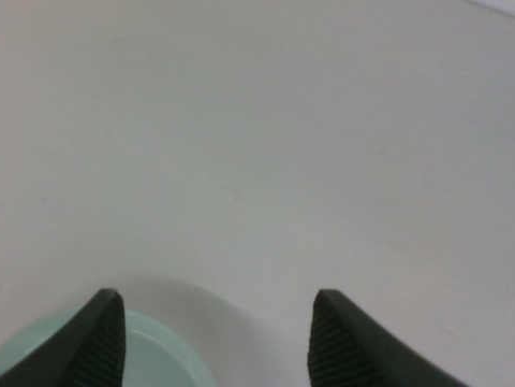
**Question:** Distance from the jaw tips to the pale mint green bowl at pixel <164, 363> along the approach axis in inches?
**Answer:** The pale mint green bowl at pixel <164, 363> is 5.9 inches ahead.

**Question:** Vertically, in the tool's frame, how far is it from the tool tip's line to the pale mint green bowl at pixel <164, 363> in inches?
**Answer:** Go 5.2 inches down.

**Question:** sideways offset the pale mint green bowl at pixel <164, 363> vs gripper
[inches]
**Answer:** Best guess: 0.9 inches to the left.

